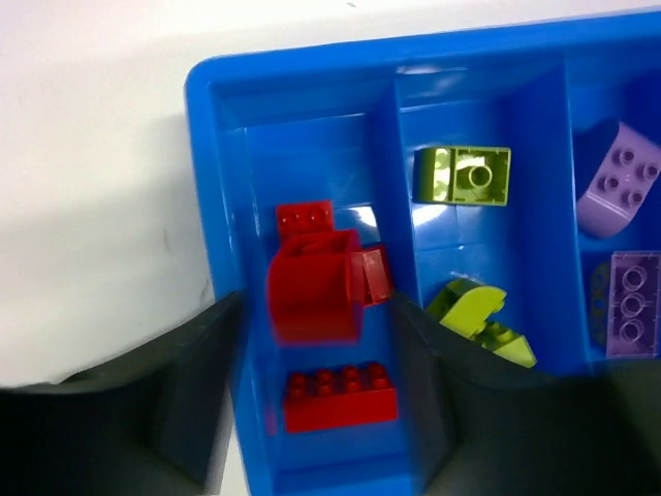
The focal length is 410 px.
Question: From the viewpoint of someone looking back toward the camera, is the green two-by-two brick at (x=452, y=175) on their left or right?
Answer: Left.

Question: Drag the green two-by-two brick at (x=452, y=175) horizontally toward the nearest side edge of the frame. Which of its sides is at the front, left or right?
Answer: Right.

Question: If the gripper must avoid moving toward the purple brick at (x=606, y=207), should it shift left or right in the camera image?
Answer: Left.

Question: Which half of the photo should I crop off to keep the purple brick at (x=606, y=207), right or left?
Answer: Left.

